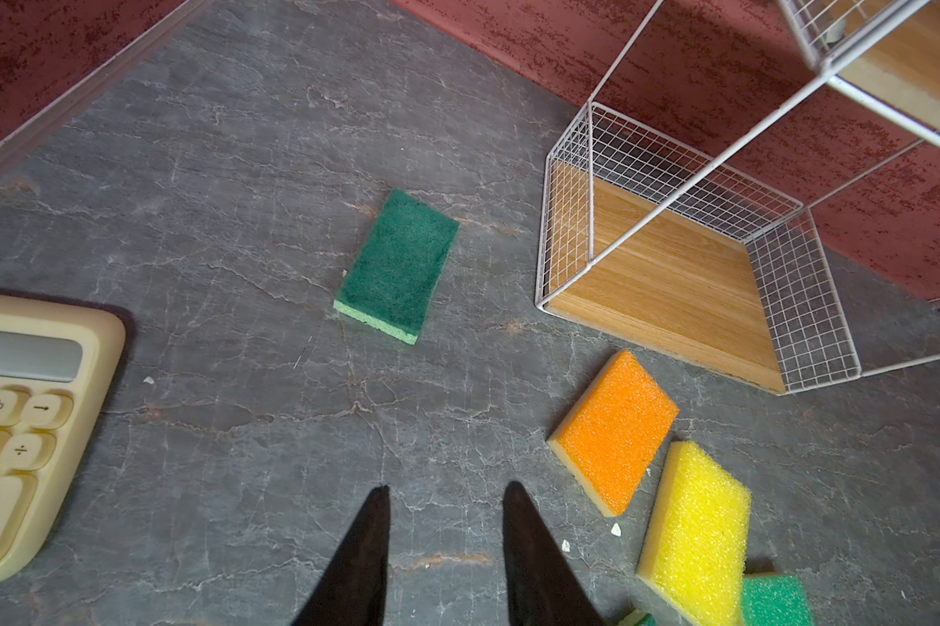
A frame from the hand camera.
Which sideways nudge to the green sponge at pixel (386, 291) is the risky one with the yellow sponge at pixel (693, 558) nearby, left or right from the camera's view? right
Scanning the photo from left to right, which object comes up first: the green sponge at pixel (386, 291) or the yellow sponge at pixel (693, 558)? the green sponge
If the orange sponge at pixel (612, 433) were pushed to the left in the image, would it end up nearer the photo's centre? yes
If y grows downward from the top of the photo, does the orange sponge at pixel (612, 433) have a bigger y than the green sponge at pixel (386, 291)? yes
